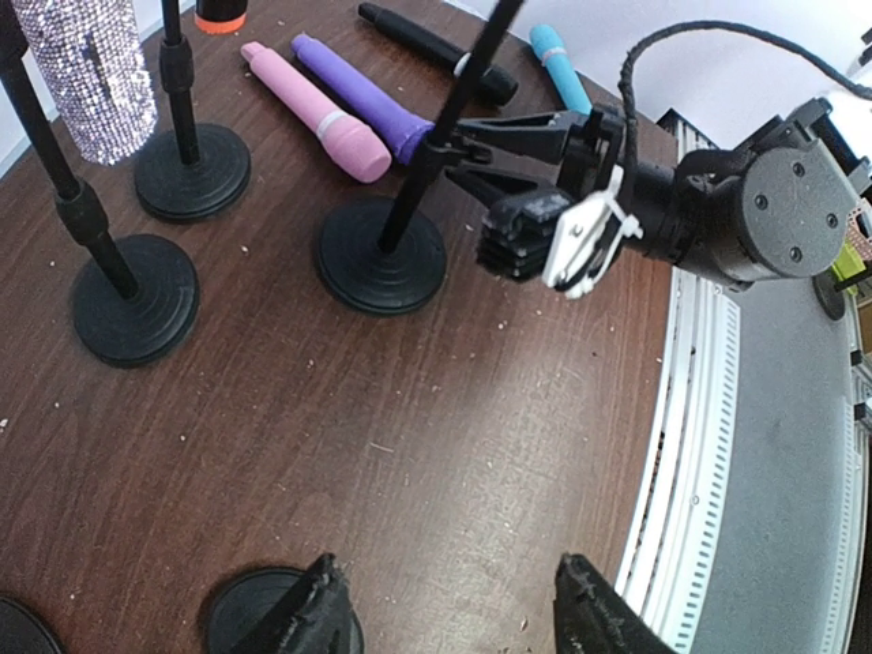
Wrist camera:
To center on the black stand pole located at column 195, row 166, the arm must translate left.
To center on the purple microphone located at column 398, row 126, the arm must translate left.
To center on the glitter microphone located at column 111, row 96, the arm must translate left.
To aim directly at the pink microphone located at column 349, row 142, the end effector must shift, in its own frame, up.
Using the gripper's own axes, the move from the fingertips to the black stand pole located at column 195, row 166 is 0.221 m to the left, 0.085 m up and 0.302 m forward.
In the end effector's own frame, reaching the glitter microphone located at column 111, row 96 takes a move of 0.118 m to the left, 0.117 m up and 0.074 m forward.
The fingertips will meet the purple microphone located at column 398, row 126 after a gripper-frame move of 0.051 m to the left, 0.106 m up and 0.379 m forward.
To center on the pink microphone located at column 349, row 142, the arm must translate left.
